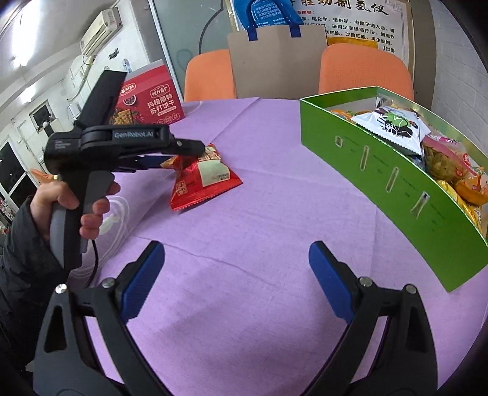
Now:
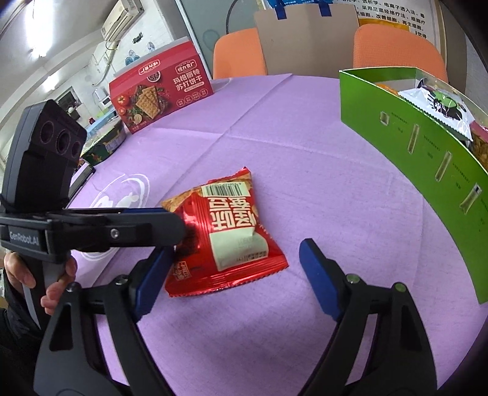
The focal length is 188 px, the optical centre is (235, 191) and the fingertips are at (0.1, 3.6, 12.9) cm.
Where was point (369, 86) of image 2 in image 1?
[325, 114]
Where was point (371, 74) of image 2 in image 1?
[332, 98]
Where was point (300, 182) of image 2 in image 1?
[263, 202]
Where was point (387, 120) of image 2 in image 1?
[341, 142]
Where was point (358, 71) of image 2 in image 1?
[318, 97]
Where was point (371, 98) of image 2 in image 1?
[327, 124]
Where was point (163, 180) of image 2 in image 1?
[141, 202]
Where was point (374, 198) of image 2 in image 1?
[329, 213]
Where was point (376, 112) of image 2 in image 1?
[332, 136]
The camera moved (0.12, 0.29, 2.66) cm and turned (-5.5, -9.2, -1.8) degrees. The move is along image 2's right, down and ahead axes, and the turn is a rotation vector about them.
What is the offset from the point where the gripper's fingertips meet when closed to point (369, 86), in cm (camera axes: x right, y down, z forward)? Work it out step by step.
Same point in image 1: (325, 114)
Lens distortion: too large to triangulate
Depth ≈ 12.3 cm
Right of the camera ≈ 12.7 cm
Down from the camera ≈ -9.9 cm
From the fingertips = (right, down, depth) - fingertips = (12.7, -9.9, 12.3) - (0.1, 3.6, 12.9) = (12.6, -13.5, -0.6) cm
Would closing now pinch that exact spot? no
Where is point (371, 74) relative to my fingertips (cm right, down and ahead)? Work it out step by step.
Same point in image 1: (332, 98)
Lens distortion: too large to triangulate
Depth ≈ 15.9 cm
Right of the camera ≈ 17.8 cm
Down from the camera ≈ -15.2 cm
From the fingertips = (right, down, depth) - fingertips = (17.8, -15.2, 15.9) - (0.1, 3.6, 12.9) = (17.7, -18.8, 3.0) cm
Would closing now pinch that exact spot? no
